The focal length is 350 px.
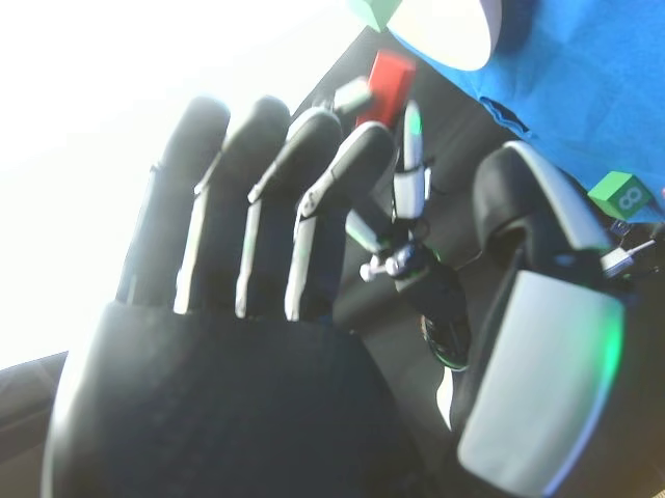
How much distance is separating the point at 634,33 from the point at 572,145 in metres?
0.181

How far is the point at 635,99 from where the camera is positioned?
0.682ft

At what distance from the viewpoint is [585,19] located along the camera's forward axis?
0.598ft

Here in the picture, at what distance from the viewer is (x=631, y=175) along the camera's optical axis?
0.289 m

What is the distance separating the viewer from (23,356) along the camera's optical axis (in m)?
0.633

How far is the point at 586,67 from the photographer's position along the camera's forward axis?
0.217 meters

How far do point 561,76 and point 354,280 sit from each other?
610 millimetres

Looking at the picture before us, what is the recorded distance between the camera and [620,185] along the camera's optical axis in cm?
29.3

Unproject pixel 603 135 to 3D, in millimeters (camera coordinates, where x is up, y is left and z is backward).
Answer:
(112, -211, -273)

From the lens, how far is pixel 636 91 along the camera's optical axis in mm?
201

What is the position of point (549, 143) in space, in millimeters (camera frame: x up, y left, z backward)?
(141, -222, -368)

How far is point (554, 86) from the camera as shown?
266mm

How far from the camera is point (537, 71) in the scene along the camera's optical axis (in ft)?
0.861

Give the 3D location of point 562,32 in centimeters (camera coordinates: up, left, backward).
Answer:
(14.8, -13.4, -20.4)
